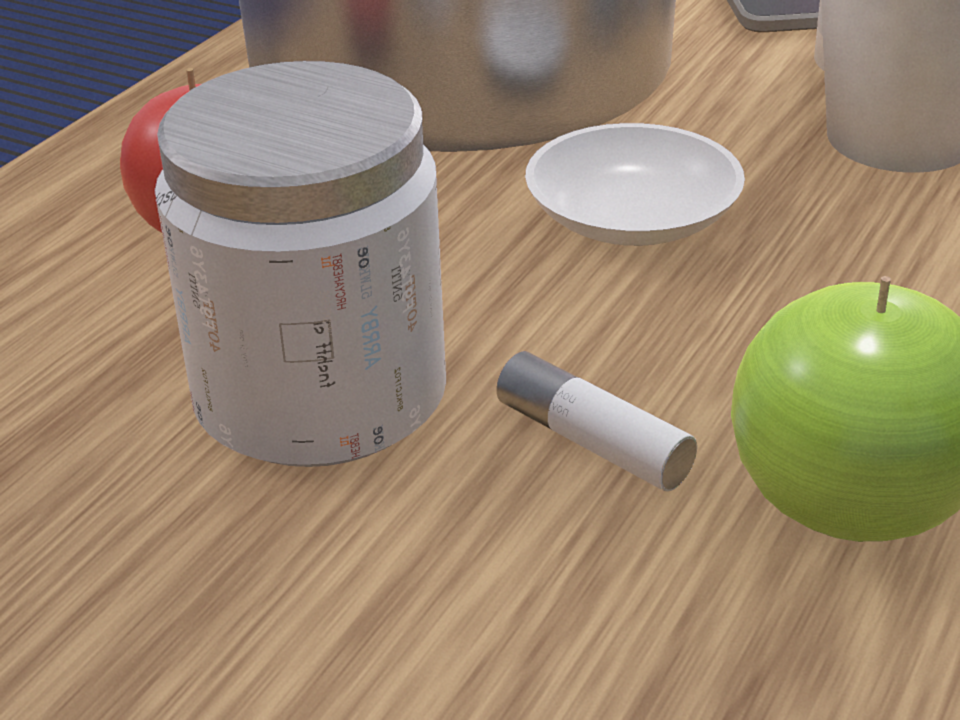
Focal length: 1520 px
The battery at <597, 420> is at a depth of 453 mm.
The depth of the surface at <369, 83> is 447 mm.
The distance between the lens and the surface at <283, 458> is 455 mm.
